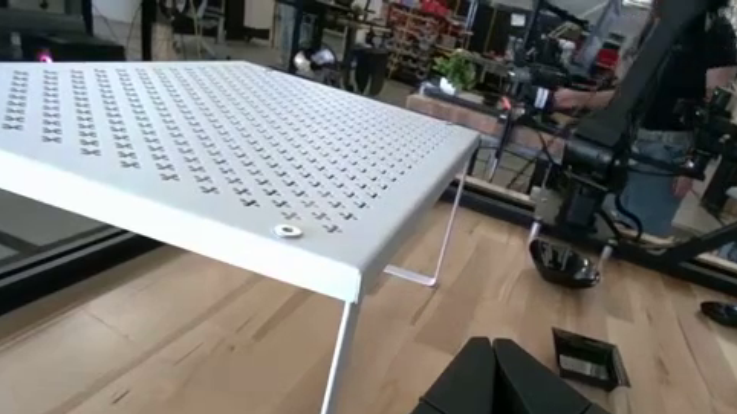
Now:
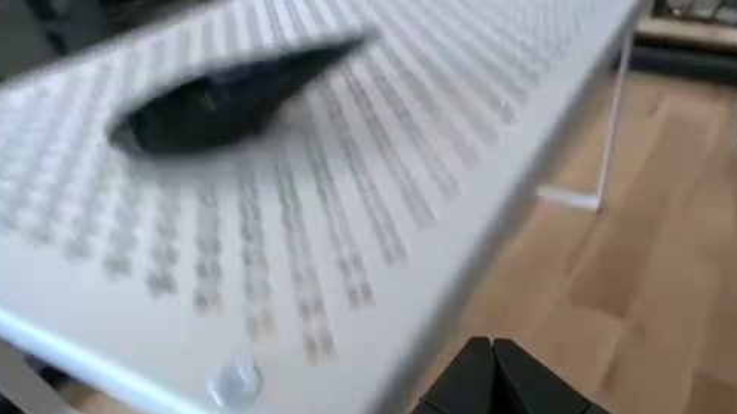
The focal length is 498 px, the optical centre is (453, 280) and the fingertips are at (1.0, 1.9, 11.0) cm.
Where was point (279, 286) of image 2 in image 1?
[293, 203]
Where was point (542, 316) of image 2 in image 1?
[395, 350]
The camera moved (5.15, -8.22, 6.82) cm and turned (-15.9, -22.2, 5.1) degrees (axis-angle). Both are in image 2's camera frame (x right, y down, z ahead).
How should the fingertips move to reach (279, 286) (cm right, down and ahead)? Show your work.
In image 1: (293, 203)
Lens distortion: small
Corrected for the turn = (293, 203) rotated by (15.9, 22.2, -5.1) degrees = (475, 64)
Disparity in y = 64 - 286 = -222 px
Pixels from centre = 64 - 280 = -216 px
Depth = (focal length * move down - pixels from centre * move ahead) / disparity = (498 * (-8.22) - (-216) * 6.82) / (-222) = (-4093.56 - (-1473.12)) / (-222) = -2620.44 / (-222) = 11.8 cm
Right of the camera = (x - centre x) * depth / focal length = (279 - 453) * 11.8 / 498 = -4.1 cm
Down from the camera = (y - centre y) * depth / focal length = (286 - 280) * 11.8 / 498 = 0.1 cm
Offset = (right, down, depth) - fingertips = (-4.1, 0.1, 11.8) - (1.0, 1.9, 11.0) = (-5.1, -1.8, 0.8) cm
Between the fingers? no
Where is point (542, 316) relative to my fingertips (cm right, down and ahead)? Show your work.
In image 1: (395, 350)
Lens distortion: small
Corrected for the turn = (395, 350) rotated by (15.9, 22.2, -5.1) degrees = (593, 205)
Disparity in y = 205 - 316 = -111 px
Pixels from centre = 205 - 280 = -75 px
Depth = (focal length * move down - pixels from centre * move ahead) / disparity = (498 * (-8.22) - (-75) * 6.82) / (-111) = (-4093.56 - (-511.5)) / (-111) = -3582.06 / (-111) = 32.3 cm
Right of the camera = (x - centre x) * depth / focal length = (542 - 453) * 32.3 / 498 = 5.8 cm
Down from the camera = (y - centre y) * depth / focal length = (316 - 280) * 32.3 / 498 = 2.3 cm
Offset = (right, down, depth) - fingertips = (5.8, 2.3, 32.3) - (1.0, 1.9, 11.0) = (4.8, 0.4, 21.3) cm
Between the fingers? no
